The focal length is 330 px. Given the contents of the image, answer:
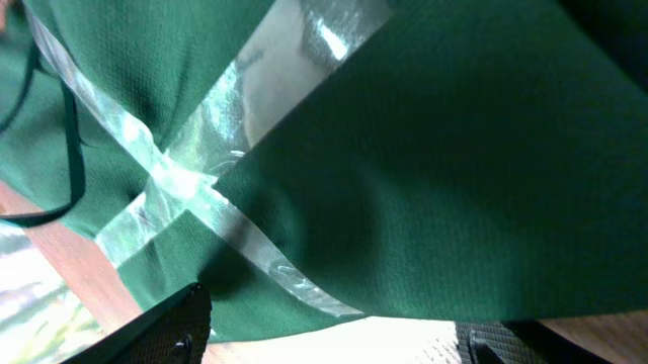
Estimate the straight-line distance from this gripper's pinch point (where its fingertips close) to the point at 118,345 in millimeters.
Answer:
52

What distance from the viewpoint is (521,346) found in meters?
0.06

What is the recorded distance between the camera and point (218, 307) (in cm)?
12.5

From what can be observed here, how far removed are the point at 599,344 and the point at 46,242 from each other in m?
0.43

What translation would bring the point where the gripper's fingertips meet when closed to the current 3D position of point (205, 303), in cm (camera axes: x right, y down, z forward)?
(-3.2, 0.0, -0.5)

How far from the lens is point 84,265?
289mm

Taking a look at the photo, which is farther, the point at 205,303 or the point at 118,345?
the point at 205,303

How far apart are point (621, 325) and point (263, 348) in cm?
14.8

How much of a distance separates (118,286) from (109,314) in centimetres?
7.4

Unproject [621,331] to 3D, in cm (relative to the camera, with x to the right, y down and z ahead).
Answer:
(7.1, 3.6, 7.8)

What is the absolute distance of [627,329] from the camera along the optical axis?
0.08m

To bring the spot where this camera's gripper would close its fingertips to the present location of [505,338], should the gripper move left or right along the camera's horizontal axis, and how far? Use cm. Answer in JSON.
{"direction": "right", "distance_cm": 3.6}

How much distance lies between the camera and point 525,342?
61 millimetres

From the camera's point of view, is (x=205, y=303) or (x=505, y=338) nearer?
(x=505, y=338)

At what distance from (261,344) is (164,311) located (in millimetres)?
110

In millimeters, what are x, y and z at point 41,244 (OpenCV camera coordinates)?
(-303, 65, 345)

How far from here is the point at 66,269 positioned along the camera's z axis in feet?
1.07

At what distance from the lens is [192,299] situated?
0.08 meters

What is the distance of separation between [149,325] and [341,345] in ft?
0.29

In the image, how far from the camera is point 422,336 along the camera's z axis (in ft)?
0.36

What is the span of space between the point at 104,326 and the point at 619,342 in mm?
406

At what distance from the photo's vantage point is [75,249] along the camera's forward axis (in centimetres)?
28.5

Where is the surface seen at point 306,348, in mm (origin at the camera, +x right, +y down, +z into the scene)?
(-9, 76, 149)
